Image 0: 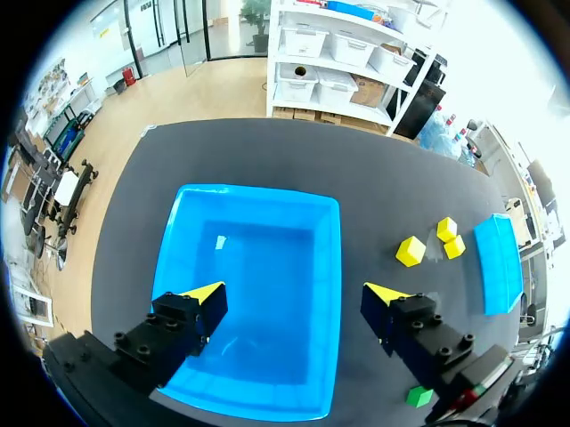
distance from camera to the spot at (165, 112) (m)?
1.334
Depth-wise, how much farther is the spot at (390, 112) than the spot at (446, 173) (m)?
1.108
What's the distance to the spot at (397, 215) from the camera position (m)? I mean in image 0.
0.277
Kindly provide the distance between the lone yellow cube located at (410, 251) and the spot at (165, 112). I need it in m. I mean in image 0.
2.139
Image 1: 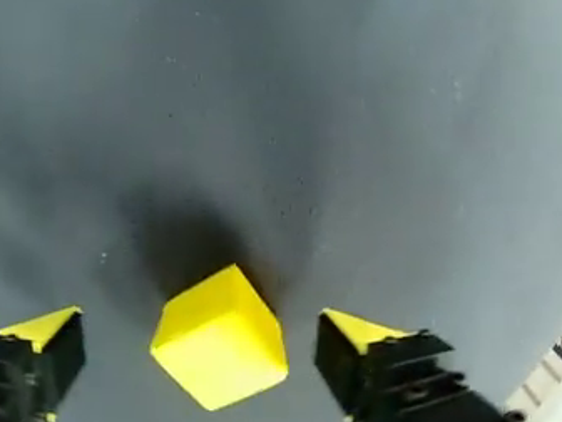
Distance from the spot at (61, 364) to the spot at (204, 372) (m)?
0.042
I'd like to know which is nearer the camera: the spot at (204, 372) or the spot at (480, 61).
spot at (204, 372)
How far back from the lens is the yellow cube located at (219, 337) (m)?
0.090
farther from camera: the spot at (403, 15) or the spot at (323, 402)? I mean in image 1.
spot at (323, 402)
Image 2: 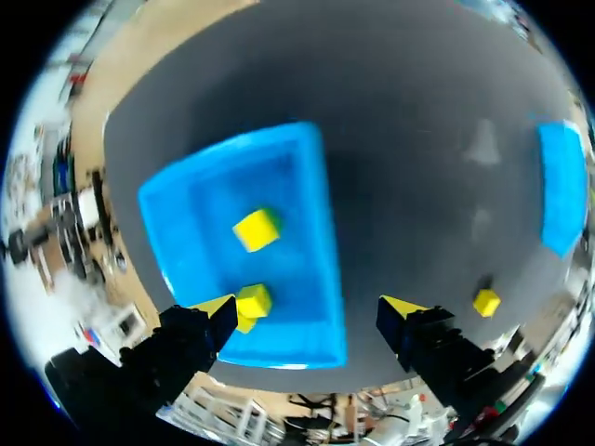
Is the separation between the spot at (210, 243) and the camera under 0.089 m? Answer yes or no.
No
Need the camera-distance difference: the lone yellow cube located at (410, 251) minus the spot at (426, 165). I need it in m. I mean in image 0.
-0.122
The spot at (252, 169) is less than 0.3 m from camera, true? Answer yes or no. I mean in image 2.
Yes
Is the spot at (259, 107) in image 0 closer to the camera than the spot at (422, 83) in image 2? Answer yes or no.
No
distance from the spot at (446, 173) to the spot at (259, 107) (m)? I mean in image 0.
1.559
